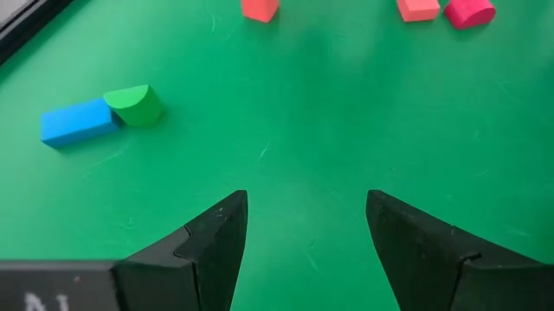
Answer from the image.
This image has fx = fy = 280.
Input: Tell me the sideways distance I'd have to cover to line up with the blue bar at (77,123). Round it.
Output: 7 in left
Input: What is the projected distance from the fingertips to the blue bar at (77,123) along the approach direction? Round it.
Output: 6 in
